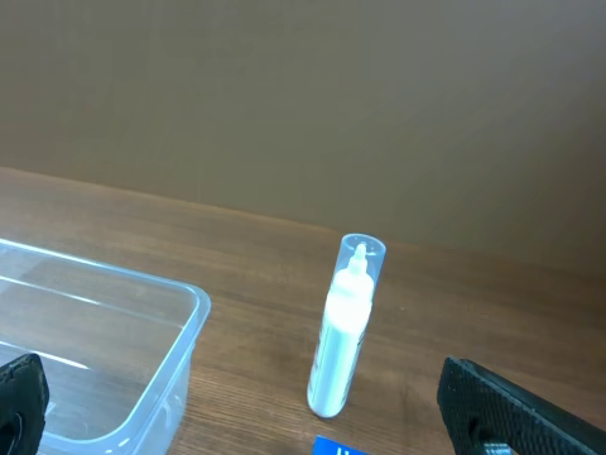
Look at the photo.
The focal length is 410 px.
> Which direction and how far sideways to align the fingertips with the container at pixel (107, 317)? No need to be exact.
Left by 11 centimeters
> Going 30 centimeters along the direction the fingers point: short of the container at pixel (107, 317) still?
No
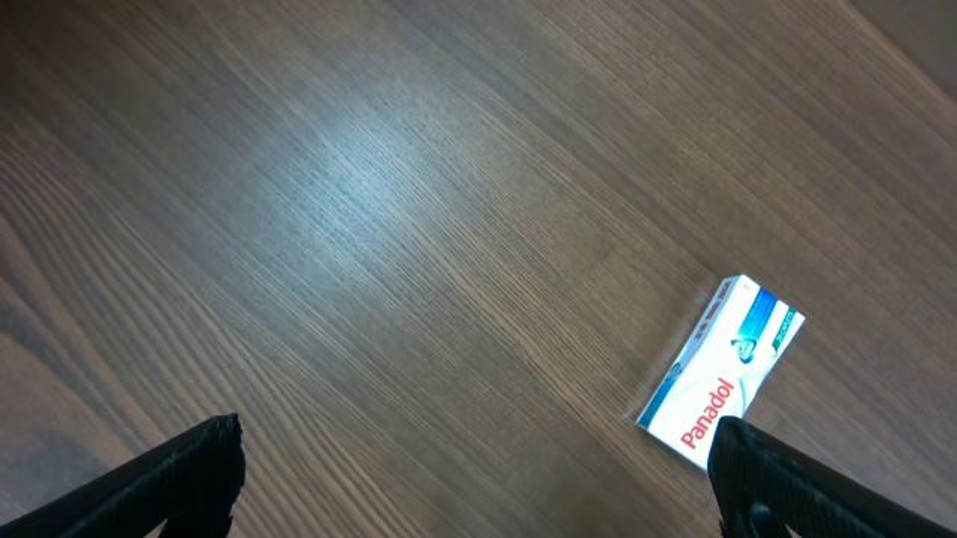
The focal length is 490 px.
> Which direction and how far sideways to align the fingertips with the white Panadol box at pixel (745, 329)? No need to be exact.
Right by 17 centimeters
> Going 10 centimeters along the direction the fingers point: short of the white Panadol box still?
Yes
